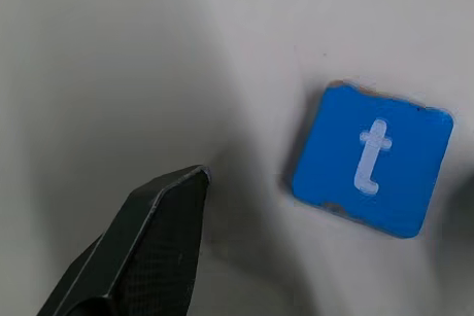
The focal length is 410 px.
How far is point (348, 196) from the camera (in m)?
0.099
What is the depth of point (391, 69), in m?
0.117
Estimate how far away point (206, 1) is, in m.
0.125
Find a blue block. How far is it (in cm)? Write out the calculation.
Position in the image: (368, 168)
Edges: (310, 136), (436, 178)
Apparent size = √((436 − 310)² + (178 − 136)²) = 133 px
Actual size ≈ 3.2 cm
Depth = focal length × actual size ÷ apparent size = 410 × 3.2 ÷ 133 = 9.9 cm
